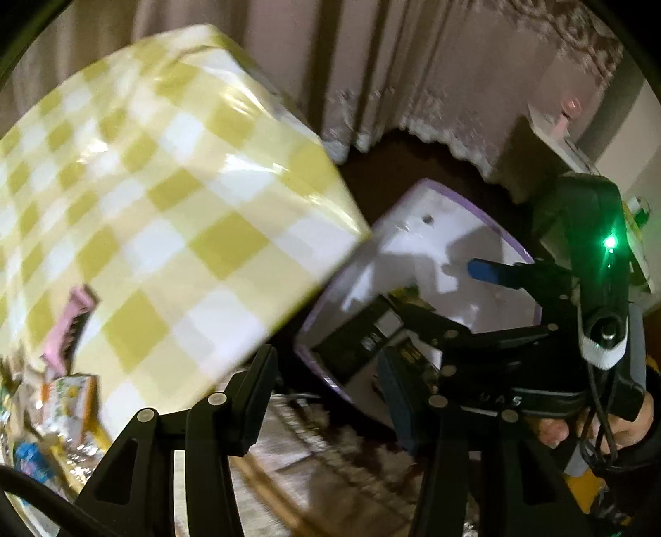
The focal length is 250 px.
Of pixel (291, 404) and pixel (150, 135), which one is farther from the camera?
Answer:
Pixel (150, 135).
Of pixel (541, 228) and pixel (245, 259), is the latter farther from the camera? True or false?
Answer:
False.
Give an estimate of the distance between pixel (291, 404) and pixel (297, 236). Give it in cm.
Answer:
13.9 cm.
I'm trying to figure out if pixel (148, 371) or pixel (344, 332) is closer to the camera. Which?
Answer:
Pixel (148, 371).
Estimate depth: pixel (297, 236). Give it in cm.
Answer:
22.0 cm.
